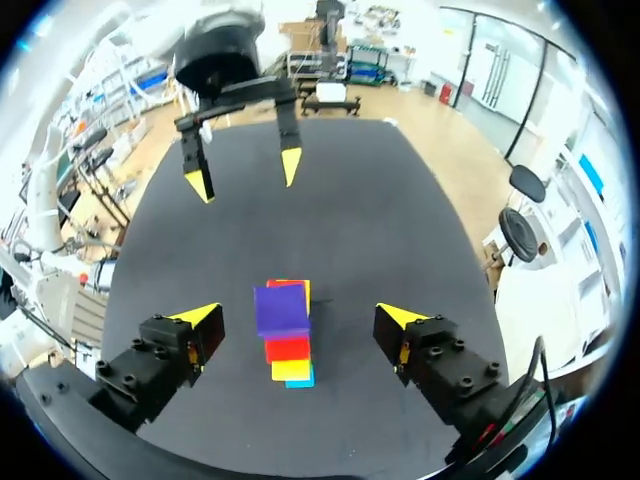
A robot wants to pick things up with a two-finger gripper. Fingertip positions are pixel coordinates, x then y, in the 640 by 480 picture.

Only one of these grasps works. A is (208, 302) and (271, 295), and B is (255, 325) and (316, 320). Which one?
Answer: B

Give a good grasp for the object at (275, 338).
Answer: [[250, 324], [321, 318]]

